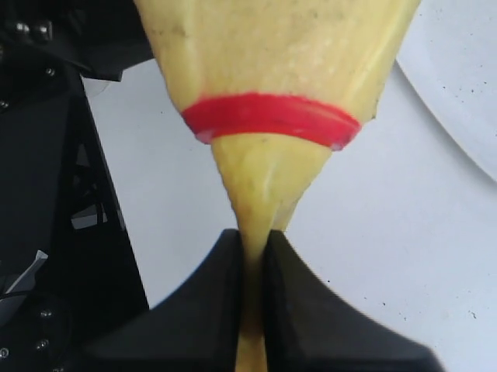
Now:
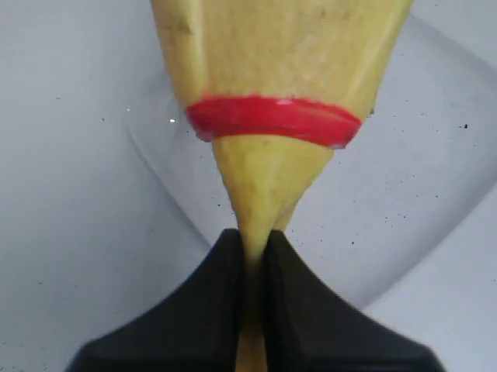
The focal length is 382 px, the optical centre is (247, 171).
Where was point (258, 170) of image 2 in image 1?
moved
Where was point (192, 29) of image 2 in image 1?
moved
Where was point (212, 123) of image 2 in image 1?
moved
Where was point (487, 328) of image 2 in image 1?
out of view
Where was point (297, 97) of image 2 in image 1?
moved
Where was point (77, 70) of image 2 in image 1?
out of view
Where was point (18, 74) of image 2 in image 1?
out of view
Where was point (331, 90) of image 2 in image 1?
moved
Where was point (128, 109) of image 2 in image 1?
out of view
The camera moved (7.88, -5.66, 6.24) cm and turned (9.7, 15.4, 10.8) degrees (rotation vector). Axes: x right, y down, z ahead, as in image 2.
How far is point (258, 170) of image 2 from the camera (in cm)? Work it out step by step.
Same point in image 1: it moved, so can't triangulate
Estimated depth: about 10.0 cm
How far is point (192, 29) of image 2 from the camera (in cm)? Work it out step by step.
Same point in image 1: it moved, so can't triangulate
Estimated depth: about 9.3 cm
